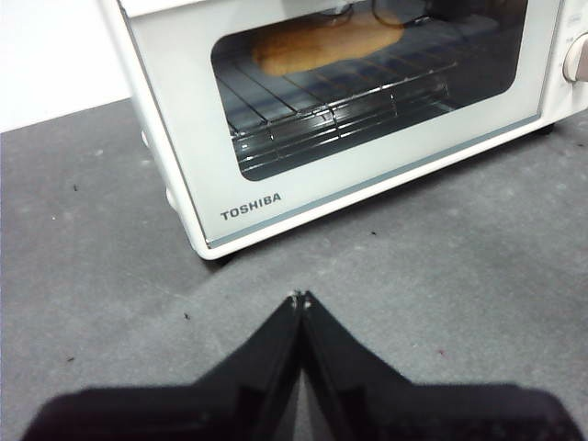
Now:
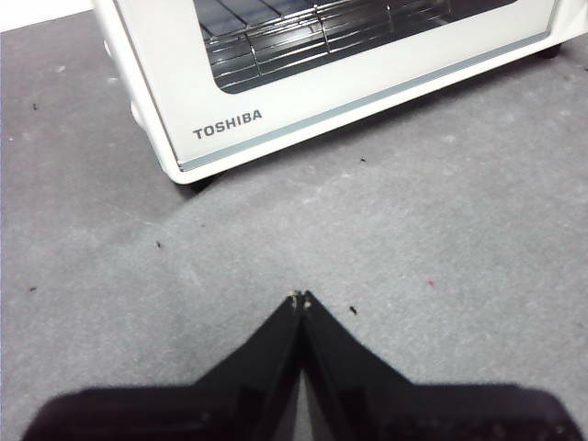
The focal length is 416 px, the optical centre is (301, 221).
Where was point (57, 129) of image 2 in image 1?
[95, 208]
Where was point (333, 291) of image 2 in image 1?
hidden
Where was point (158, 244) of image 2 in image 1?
[186, 316]
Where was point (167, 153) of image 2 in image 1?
[197, 233]
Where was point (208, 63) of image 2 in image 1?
[235, 157]
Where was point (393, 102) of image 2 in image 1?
[400, 181]
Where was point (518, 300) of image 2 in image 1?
[525, 369]
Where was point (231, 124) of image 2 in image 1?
[254, 206]
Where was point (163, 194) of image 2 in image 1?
[191, 268]
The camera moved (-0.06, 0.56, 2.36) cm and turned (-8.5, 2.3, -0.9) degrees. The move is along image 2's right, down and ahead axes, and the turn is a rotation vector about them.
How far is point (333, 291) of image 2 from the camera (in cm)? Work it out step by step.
Same point in image 1: hidden, so can't triangulate
Depth by eye ≈ 21.1 cm
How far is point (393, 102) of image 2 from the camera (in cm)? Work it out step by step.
Same point in image 1: (400, 181)
Lens distortion: small
Without the rotation = (400, 181) rotated by (8.5, -2.3, 0.9) degrees = (386, 119)
Disparity in y = 119 − 102 = 17 px
Pixels from centre = 119 − 221 = -102 px
Depth = (focal length × move down − pixels from centre × move ahead) ÷ disparity = (416 × 0.56 − (-102) × 2.36) ÷ 17 = (232.96 − (-240.72)) ÷ 17 = 473.68 ÷ 17 = 27.9 cm
